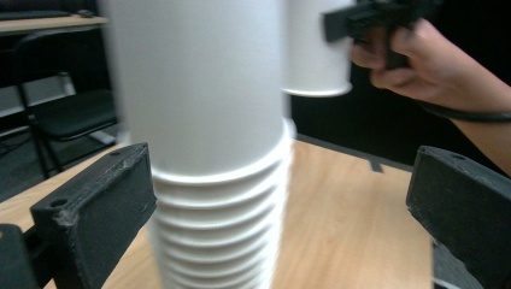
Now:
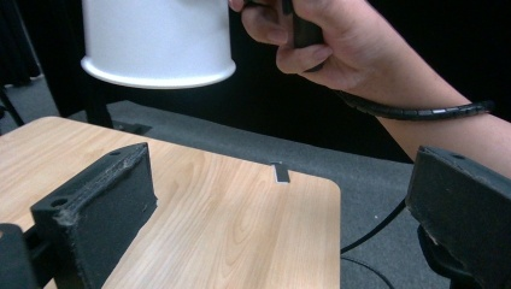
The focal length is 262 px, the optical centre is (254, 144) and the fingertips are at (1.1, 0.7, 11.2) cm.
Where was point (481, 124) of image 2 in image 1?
out of view
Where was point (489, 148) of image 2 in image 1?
out of view
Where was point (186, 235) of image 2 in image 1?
[303, 198]
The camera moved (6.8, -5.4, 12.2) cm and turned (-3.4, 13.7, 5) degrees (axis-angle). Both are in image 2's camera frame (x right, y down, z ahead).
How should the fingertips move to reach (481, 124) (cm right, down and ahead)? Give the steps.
Same point in image 1: out of view, so can't triangulate
Depth ≈ 22.5 cm
Right of the camera ≈ 19.8 cm
Down from the camera ≈ -1.7 cm
From the fingertips = (right, down, depth) − fingertips = (19.8, -1.7, 22.5) − (1.1, 0.7, 11.2) = (18.7, -2.4, 11.3) cm
Is that point where the fingertips would close? no
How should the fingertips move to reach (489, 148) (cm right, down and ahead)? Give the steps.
Same point in image 1: out of view, so can't triangulate
Depth ≈ 22.5 cm
Right of the camera ≈ 20.5 cm
Down from the camera ≈ 0.4 cm
From the fingertips = (right, down, depth) − fingertips = (20.5, 0.4, 22.5) − (1.1, 0.7, 11.2) = (19.4, -0.3, 11.3) cm
Is that point where the fingertips would close? no
